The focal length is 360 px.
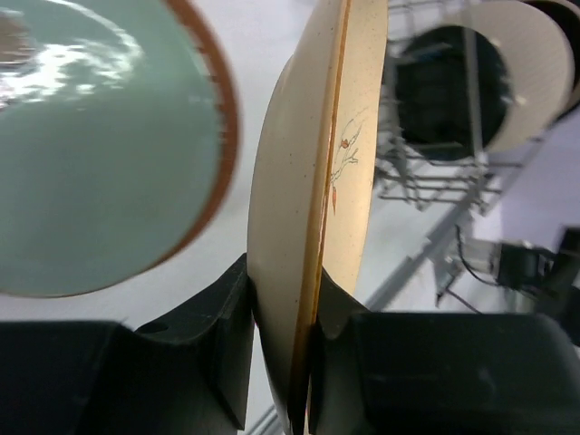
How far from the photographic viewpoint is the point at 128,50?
24.5cm

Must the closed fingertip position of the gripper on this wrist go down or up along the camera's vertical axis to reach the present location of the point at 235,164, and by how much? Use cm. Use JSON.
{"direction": "up", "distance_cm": 6.3}

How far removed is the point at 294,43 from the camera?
0.364m

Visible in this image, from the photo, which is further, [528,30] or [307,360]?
[528,30]

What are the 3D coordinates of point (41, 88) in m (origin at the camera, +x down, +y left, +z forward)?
(-0.084, 0.157, 0.218)

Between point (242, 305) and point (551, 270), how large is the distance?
648 mm

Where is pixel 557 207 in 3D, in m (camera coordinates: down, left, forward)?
(-0.037, -0.631, 0.832)

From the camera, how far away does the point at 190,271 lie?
12.25 inches

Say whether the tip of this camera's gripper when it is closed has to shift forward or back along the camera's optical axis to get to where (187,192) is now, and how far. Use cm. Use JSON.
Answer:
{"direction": "forward", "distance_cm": 12.2}

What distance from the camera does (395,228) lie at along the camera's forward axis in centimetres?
55.6

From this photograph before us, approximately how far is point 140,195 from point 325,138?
204 mm

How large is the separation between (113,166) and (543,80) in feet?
1.452

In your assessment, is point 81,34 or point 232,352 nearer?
point 232,352

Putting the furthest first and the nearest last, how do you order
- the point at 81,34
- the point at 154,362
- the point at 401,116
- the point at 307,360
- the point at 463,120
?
1. the point at 401,116
2. the point at 463,120
3. the point at 81,34
4. the point at 307,360
5. the point at 154,362

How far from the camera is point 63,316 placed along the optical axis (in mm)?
245

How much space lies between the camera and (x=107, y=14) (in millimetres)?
232

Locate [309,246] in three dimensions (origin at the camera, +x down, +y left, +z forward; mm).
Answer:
(6, -4, 87)

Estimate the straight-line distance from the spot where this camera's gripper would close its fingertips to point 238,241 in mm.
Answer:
200

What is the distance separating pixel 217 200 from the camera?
284 mm

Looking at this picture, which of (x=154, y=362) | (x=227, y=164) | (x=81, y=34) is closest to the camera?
(x=154, y=362)

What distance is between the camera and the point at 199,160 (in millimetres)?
277

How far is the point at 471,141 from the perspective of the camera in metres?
0.388

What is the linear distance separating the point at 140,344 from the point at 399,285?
58.7cm

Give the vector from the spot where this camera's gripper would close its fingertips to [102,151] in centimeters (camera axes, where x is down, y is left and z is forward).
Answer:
(-6.5, 12.5, 9.2)

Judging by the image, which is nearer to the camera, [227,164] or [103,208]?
[103,208]

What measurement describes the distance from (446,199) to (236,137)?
1.735 ft
